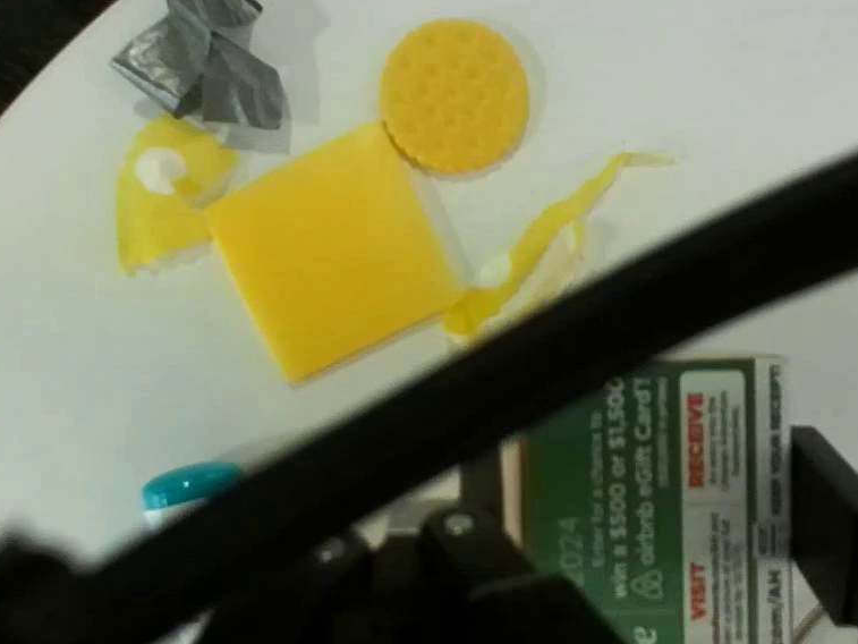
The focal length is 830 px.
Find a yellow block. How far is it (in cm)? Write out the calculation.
Position in the image: (326, 240)
Opposite edges: (291, 162), (377, 343)
Apparent span = √((377 − 291)² + (343 − 162)²) = 200 px
True span ≈ 6.4 cm
Depth = focal length × true span ÷ apparent span = 830 × 6.4 ÷ 200 = 26.6 cm
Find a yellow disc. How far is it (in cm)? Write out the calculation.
Position in the image: (453, 82)
Opposite edges: (454, 19), (454, 172)
Apparent span = 172 − 19 = 153 px
True span ≈ 4.8 cm
Depth = focal length × true span ÷ apparent span = 830 × 4.8 ÷ 153 = 26.0 cm
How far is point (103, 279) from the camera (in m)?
0.27
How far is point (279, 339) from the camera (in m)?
0.27
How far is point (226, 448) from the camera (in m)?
0.28
